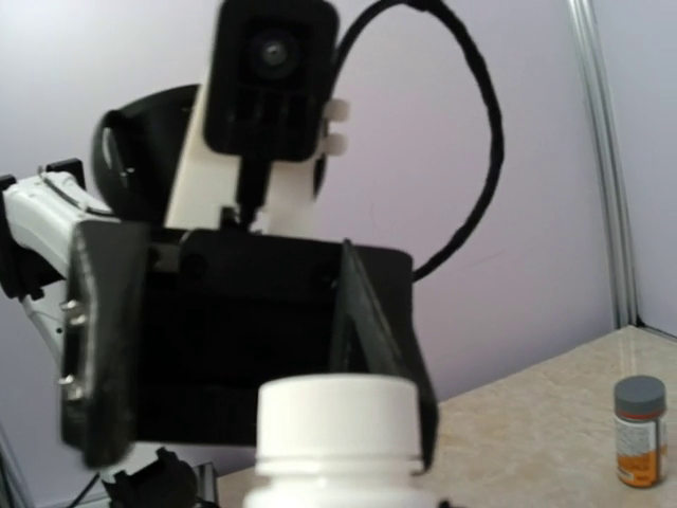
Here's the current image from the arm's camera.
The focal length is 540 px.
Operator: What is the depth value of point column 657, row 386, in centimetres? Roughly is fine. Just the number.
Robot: 47
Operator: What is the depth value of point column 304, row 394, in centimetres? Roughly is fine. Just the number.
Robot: 8
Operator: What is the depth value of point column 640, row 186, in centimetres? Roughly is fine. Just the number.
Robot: 79
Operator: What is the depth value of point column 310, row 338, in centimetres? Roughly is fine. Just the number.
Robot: 17
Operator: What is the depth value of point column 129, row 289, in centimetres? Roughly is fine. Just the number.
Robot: 12
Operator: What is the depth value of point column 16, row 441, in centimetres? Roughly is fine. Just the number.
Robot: 68
